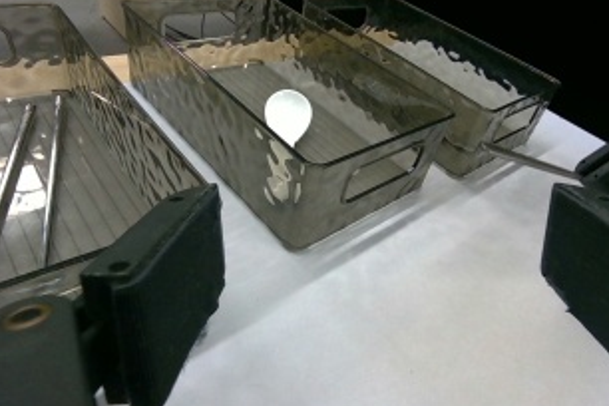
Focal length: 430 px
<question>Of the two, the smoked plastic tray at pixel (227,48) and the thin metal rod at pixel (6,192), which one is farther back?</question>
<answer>smoked plastic tray</answer>
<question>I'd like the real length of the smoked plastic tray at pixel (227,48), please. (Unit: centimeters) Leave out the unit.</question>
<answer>27.2</answer>
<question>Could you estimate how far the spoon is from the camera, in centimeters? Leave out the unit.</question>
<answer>39.8</answer>
